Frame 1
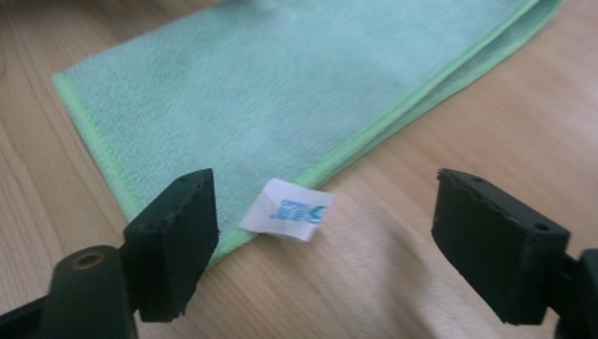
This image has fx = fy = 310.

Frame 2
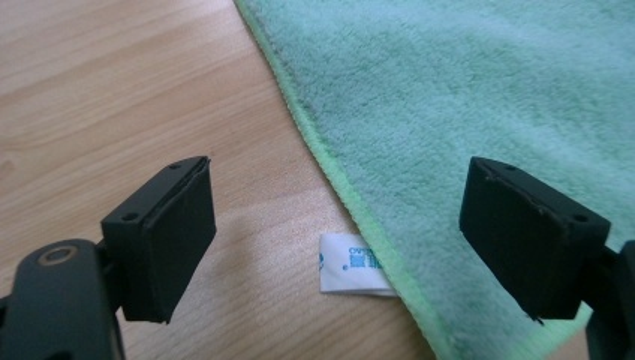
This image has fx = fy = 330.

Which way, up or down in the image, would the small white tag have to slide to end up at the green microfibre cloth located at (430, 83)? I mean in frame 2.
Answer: Up
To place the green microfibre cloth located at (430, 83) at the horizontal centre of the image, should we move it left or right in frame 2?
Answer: Left
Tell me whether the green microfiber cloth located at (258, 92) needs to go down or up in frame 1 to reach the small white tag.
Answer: Down
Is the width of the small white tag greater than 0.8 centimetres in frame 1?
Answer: Yes
